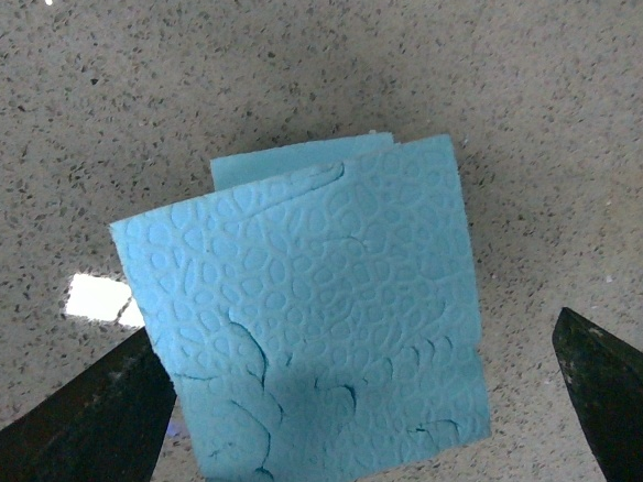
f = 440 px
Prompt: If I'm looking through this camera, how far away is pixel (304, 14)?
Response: 18.9 cm

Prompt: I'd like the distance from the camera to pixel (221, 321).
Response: 7.6 cm

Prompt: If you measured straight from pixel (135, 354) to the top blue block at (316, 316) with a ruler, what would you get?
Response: 3.4 cm

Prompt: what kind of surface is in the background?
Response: it's a grey, speckled, slightly shiny surface that looks like polished stone or terrazzo.

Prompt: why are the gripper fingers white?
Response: they aren't, they're dark, nearly black.

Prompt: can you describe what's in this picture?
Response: a light blue, squarish piece with a bumpy, pebble-like pattern is in the middle, with part of another light blue piece showing behind its top edge. two dark gripper fingers poke in from the lower left and right. behind it all is a grey speckled surface with a bright reflection on the left.

